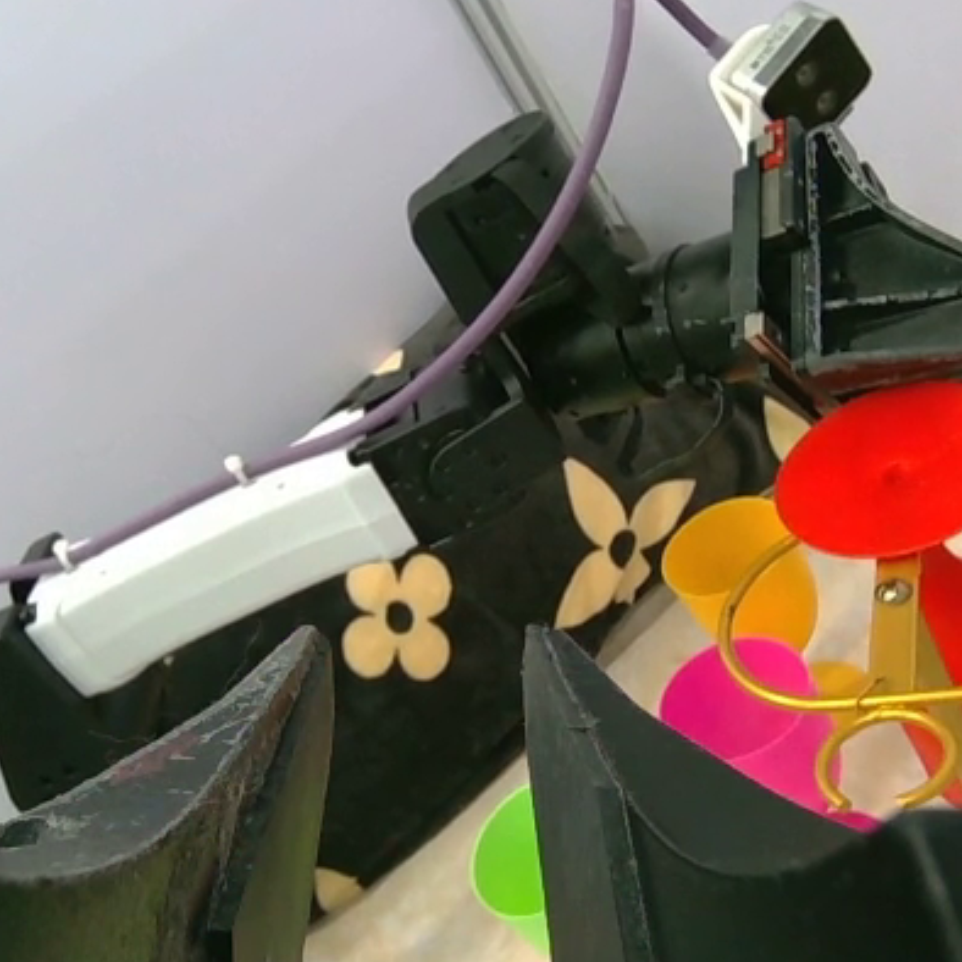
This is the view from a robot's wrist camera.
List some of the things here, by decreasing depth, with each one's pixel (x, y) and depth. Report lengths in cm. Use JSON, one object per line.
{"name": "black floral cloth", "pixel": [428, 643], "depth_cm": 75.7}
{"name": "yellow plastic cup", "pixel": [833, 679], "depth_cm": 67.0}
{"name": "yellow plastic cup", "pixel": [719, 545], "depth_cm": 62.4}
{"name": "red plastic cup", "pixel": [777, 748], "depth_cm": 46.8}

